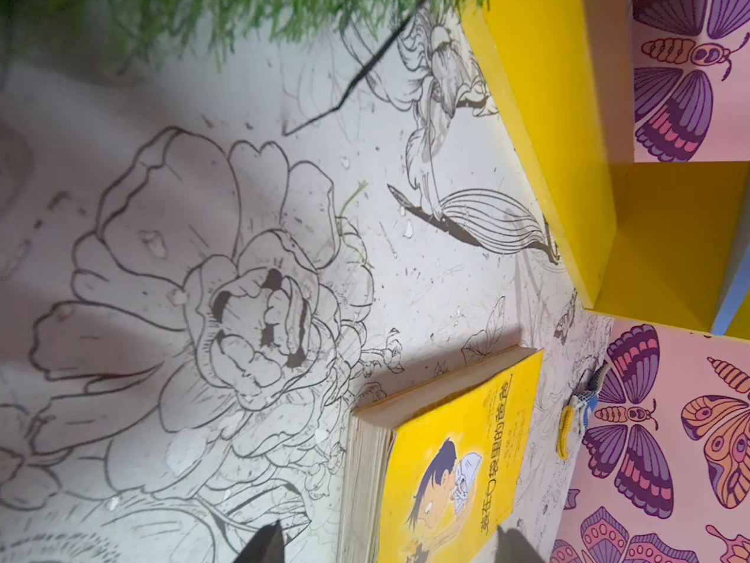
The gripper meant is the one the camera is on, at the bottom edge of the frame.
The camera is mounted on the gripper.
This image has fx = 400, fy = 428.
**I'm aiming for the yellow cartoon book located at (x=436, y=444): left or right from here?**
Hmm, right.

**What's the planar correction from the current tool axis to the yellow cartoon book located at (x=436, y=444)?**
It's 2.6 centimeters right and 5.3 centimeters down.

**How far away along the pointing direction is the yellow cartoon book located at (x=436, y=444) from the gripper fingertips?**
About 9.2 centimeters along the axis.

